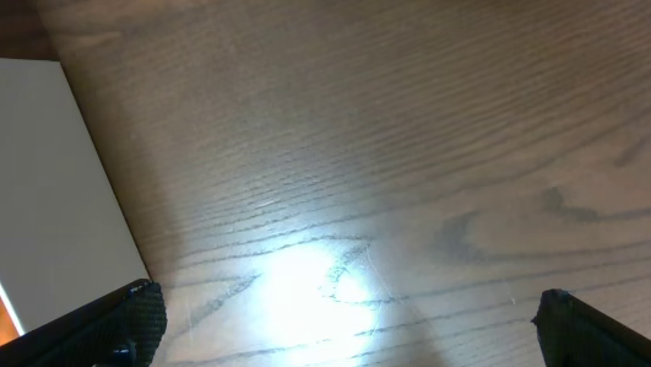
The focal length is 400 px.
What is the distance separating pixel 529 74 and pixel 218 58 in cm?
19.8

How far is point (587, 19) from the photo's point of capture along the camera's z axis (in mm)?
235

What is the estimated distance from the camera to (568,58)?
241 millimetres

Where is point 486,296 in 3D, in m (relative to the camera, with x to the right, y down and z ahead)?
(0.117, 0.082, 0.284)

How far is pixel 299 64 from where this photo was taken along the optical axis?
252mm

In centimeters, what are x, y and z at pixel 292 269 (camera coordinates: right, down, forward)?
(-2.3, 6.1, 28.6)

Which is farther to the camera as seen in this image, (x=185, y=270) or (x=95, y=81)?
(x=185, y=270)

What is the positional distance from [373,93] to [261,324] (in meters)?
0.18

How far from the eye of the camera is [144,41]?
0.25m

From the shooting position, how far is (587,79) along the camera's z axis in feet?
0.80

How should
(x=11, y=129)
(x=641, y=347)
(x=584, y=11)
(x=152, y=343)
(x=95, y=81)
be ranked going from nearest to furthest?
(x=641, y=347), (x=152, y=343), (x=11, y=129), (x=584, y=11), (x=95, y=81)

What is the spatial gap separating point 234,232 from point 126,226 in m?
0.07

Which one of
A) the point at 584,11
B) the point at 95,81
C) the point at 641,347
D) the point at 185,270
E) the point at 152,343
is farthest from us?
the point at 185,270

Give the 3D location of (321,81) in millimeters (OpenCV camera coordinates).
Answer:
(-2, -65, 254)

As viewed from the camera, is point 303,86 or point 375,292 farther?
point 375,292

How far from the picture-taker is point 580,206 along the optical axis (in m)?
0.26

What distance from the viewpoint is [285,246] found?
0.28 metres

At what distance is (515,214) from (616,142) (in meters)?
0.08

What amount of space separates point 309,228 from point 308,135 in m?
0.07

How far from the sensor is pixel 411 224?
27.4 centimetres

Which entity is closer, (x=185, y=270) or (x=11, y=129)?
(x=11, y=129)

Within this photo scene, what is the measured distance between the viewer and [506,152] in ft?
0.85

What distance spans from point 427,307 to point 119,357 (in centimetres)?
24.1
